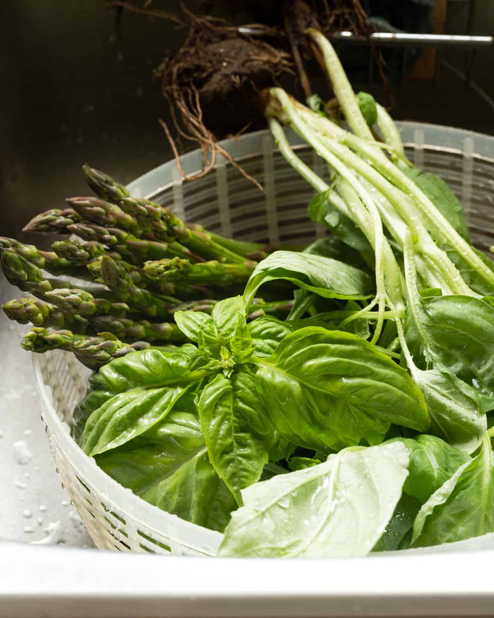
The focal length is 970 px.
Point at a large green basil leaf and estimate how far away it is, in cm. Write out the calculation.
Pixel: (321, 507)
Opposite edges: (219, 550), (406, 474)
Apparent size = √((406 - 219)² + (550 - 474)²) = 202 px
Physical size ≈ 9.3 cm
Distance = focal length × physical size / apparent size = 970 × 9.3 / 202 = 44.7 cm
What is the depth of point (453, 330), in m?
0.529
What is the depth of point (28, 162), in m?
0.745
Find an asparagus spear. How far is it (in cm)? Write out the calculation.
Pixel: (80, 345)
Opposite edges: (22, 339), (150, 347)
Apparent size = √((150 - 22)² + (347 - 339)²) = 128 px
Physical size ≈ 7.2 cm
Distance = focal length × physical size / apparent size = 970 × 7.2 / 128 = 54.6 cm
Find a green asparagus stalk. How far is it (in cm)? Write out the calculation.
Pixel: (131, 243)
Opposite edges: (67, 228), (203, 261)
Apparent size = √((203 - 67)² + (261 - 228)²) = 140 px
Physical size ≈ 8.6 cm
Distance = focal length × physical size / apparent size = 970 × 8.6 / 140 = 59.6 cm
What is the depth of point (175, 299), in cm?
61.1
